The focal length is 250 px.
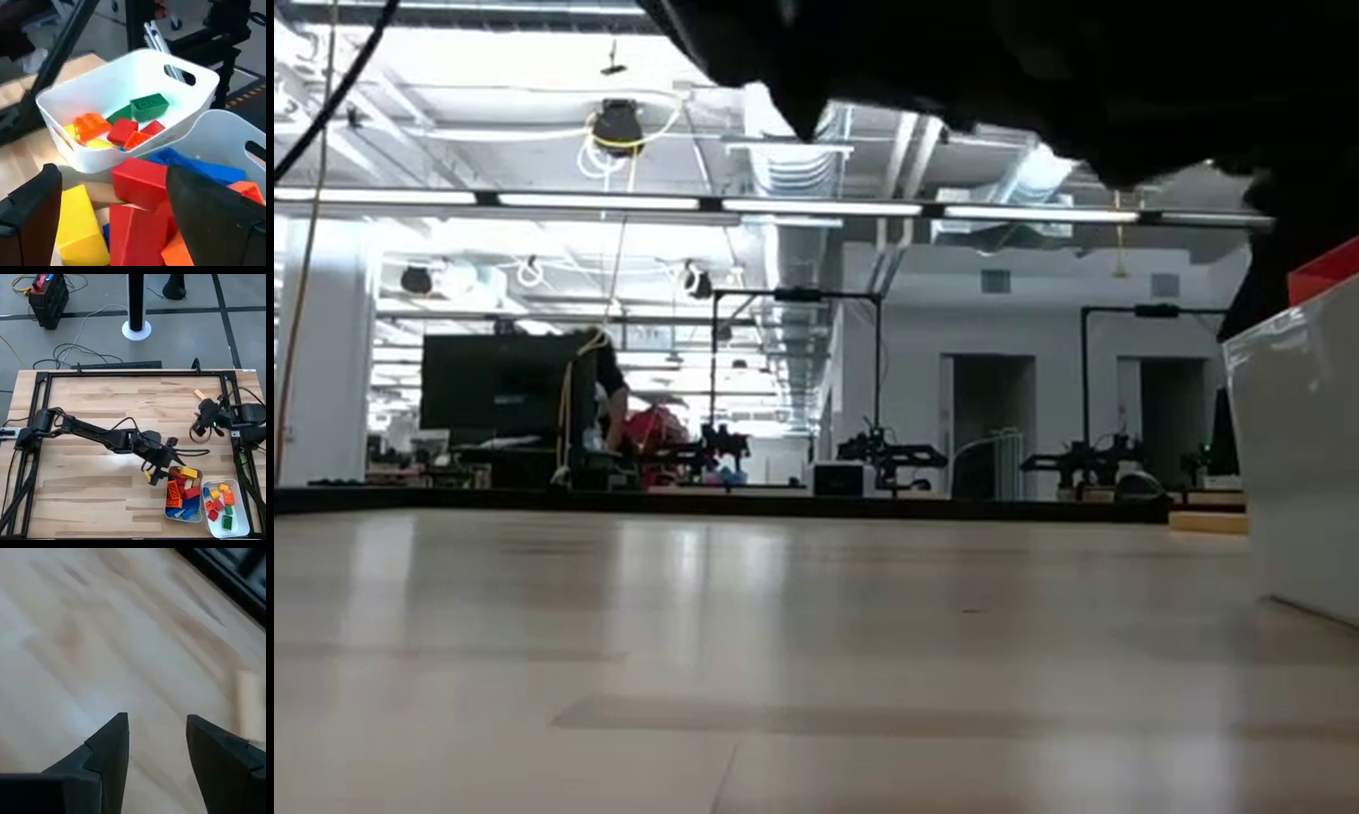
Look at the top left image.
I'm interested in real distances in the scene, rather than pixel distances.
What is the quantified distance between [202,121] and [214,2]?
0.382m

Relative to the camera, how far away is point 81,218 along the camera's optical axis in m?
0.180

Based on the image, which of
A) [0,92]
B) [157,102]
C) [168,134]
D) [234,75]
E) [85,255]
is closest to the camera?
[85,255]

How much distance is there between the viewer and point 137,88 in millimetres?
386

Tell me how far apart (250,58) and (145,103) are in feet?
6.608

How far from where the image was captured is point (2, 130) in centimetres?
34.6

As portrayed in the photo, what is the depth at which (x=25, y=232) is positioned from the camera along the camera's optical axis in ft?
0.196

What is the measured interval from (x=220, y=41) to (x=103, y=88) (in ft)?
0.991

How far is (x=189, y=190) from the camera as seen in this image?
9.0 cm

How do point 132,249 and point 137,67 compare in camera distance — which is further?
point 137,67

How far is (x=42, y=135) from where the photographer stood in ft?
1.204

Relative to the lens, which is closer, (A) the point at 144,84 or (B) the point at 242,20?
(A) the point at 144,84

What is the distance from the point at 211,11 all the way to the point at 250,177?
0.421 m

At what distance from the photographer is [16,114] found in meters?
0.354

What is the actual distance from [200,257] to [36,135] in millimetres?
330

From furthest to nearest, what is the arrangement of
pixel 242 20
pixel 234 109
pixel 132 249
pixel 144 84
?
pixel 234 109, pixel 242 20, pixel 144 84, pixel 132 249

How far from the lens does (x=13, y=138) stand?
0.358 metres

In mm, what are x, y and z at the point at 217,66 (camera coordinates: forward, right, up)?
(547, 166, 136)

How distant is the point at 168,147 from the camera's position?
0.862ft

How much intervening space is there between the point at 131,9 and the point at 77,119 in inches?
7.20

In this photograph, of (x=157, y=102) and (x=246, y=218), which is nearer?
(x=246, y=218)

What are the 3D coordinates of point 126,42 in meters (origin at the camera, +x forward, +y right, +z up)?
(0.443, -0.013, 0.158)

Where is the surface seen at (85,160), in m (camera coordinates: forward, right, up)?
(0.233, -0.046, -0.026)
